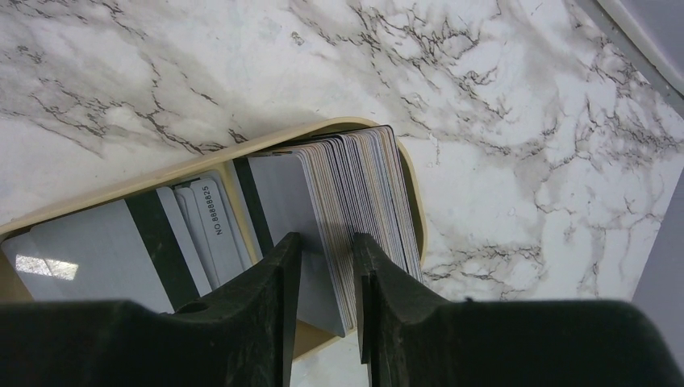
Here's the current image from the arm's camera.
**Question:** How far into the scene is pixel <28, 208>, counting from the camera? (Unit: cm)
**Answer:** 14.6 centimetres

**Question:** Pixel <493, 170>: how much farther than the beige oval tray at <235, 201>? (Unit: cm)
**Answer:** 8.3 centimetres

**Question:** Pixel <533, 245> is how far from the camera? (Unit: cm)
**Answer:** 28.8 centimetres

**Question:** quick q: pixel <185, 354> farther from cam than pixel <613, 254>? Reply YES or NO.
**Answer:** NO

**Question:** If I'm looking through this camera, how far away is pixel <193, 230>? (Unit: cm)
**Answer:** 16.6 centimetres

